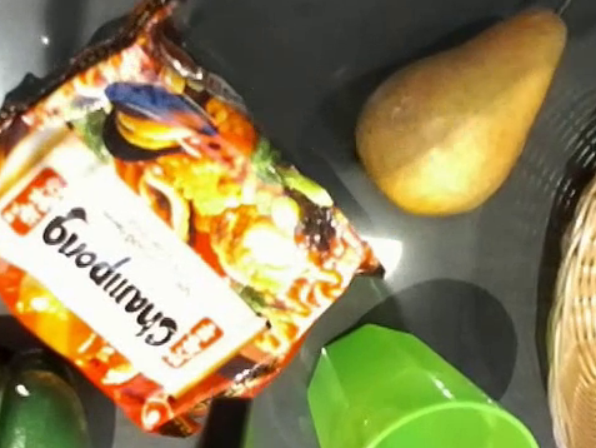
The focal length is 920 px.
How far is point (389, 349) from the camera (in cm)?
42.5
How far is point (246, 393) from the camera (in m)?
0.419
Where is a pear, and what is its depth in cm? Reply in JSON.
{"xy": [447, 114], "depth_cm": 36.2}
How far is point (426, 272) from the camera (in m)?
0.451
